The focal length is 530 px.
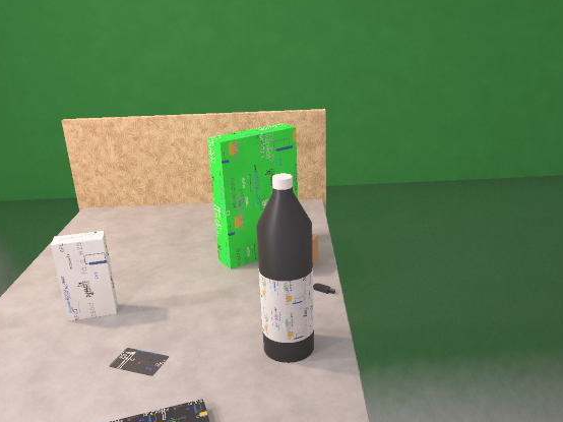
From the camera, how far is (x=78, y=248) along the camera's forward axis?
979 millimetres

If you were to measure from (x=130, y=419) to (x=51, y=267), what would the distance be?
0.60 metres

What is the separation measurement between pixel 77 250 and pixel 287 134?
1.636 feet

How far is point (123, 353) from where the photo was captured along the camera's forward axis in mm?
924

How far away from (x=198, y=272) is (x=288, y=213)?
457 millimetres

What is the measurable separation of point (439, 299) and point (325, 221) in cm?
147.2

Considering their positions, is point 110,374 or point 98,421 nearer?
point 98,421

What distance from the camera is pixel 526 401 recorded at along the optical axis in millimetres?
1989

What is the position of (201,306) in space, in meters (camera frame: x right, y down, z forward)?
(-0.159, 0.190, 1.057)

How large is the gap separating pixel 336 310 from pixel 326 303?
3.2 centimetres

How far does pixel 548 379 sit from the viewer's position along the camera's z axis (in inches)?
82.42

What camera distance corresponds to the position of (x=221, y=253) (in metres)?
1.22

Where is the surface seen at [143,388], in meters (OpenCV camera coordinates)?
(-0.217, 0.281, 0.837)

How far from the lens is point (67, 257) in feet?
3.22

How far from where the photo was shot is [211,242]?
1.33 m

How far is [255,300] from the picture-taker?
107.1 cm

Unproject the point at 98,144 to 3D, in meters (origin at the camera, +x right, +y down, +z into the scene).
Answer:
(-0.524, -0.189, 1.526)

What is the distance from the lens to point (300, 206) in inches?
32.21

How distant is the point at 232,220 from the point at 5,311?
1.612ft
